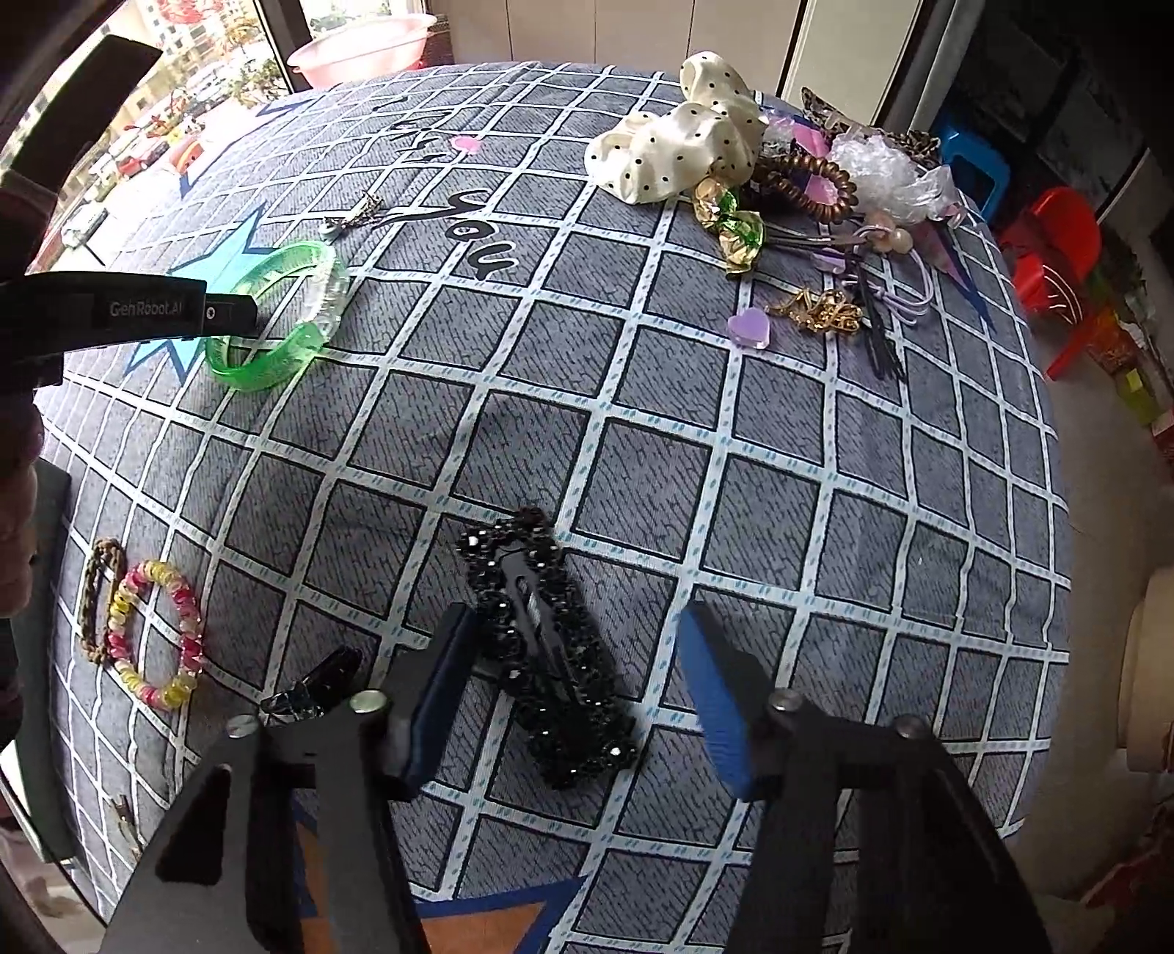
Query: Ignore everything else; how wide is the black beaded hair clip at pixel (540, 627), in mm? No need to be exact. Reply in plain English.
Result: A gripper closing on the black beaded hair clip at pixel (540, 627) needs an opening of about 29 mm.
Query: Estimate the camera's range to the white scrunchie at pixel (654, 157). [mm] No need to be exact. Reply in plain English.
Result: The range from the camera to the white scrunchie at pixel (654, 157) is 150 mm.
Query: distance camera the black beaded hair clip at pixel (540, 627)
[mm] No need to be exact. Reply in plain English.
Result: The depth of the black beaded hair clip at pixel (540, 627) is 124 mm.
